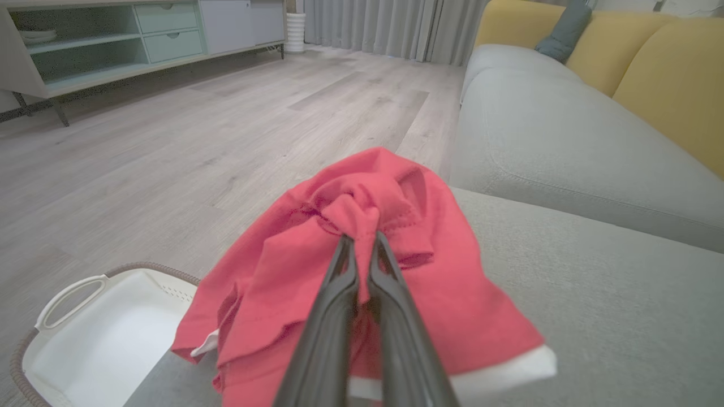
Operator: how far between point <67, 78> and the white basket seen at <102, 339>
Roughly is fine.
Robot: 157 centimetres.
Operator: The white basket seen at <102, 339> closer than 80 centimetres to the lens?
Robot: Yes.
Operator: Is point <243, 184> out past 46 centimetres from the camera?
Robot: Yes.
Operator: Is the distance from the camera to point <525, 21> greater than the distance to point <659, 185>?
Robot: Yes.
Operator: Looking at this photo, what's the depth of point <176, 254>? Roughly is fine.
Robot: 74 centimetres.
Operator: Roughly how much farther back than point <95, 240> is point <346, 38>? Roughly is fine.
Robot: 269 centimetres.
